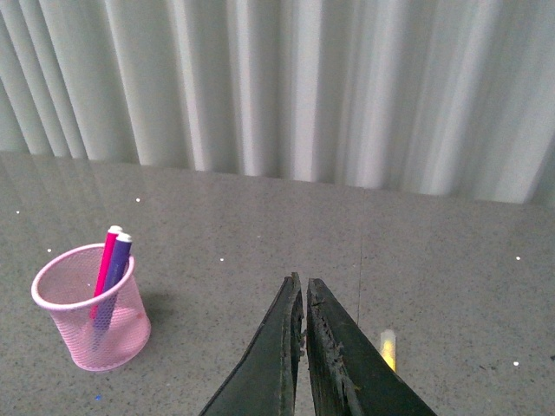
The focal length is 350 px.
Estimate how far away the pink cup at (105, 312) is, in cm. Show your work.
Actual size ≈ 12.2 cm
Edge pixels: (66, 252), (133, 356)
Apparent size = √((133 − 66)² + (356 − 252)²) = 124 px
Distance from the camera = focal length × actual size ÷ apparent size = 350 × 12.2 ÷ 124 = 34.4 cm
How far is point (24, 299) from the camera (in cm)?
41.5
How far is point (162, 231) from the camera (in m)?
0.54
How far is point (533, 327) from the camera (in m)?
0.37
